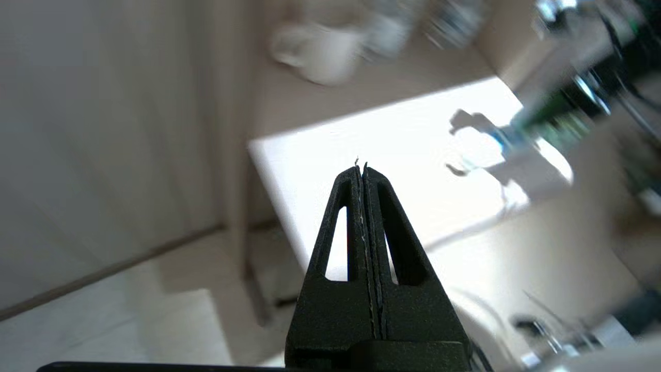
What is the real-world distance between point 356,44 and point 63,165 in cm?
49.9

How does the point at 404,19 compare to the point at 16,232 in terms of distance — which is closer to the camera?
the point at 404,19

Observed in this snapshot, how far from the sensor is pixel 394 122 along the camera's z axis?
1.659 ft

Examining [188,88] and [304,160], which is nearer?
[304,160]

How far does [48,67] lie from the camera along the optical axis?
0.395 metres

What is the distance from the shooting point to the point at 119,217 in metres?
0.733

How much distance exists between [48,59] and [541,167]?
0.692 meters

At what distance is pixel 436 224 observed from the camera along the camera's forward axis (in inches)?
17.33

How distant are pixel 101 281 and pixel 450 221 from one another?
3.409 ft

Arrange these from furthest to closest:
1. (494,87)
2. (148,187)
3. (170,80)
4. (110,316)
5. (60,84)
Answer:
(110,316) > (148,187) > (494,87) > (170,80) > (60,84)

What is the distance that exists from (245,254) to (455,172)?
0.820 metres

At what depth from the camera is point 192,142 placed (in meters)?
0.634

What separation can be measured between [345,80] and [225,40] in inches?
9.33

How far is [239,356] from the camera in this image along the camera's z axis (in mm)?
986

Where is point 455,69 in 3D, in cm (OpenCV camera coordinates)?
(22.1, -22.1, 59.4)

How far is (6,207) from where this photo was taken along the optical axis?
0.548 m

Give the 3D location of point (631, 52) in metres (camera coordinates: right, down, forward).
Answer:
(0.291, -0.136, 0.321)

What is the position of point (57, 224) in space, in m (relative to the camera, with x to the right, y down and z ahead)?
(-0.538, 0.061, 0.649)

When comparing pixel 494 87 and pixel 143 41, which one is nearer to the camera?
pixel 143 41

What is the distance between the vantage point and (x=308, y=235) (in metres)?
0.379

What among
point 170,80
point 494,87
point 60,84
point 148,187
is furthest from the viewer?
point 148,187

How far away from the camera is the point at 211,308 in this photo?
1028 millimetres

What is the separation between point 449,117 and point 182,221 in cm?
74.2
